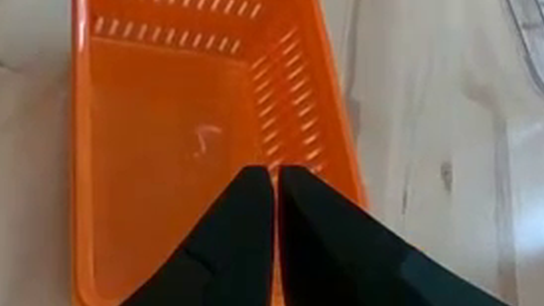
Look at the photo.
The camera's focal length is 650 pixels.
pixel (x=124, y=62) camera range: 30.4 centimetres.
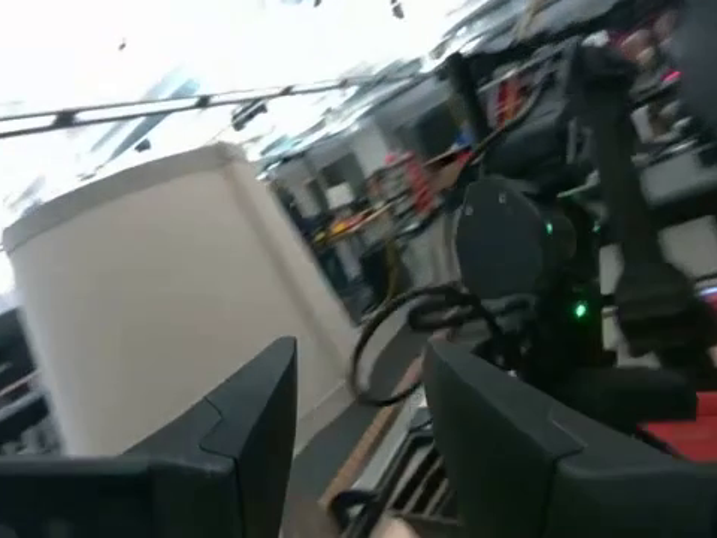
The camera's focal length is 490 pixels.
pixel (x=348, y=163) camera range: 550.2 centimetres.
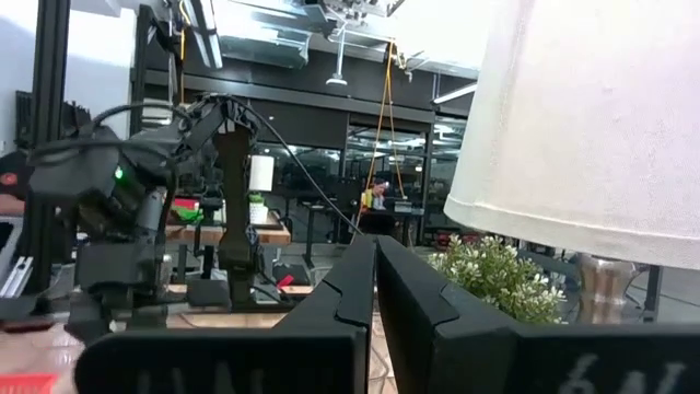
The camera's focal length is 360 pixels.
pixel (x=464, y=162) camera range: 29.8 centimetres.
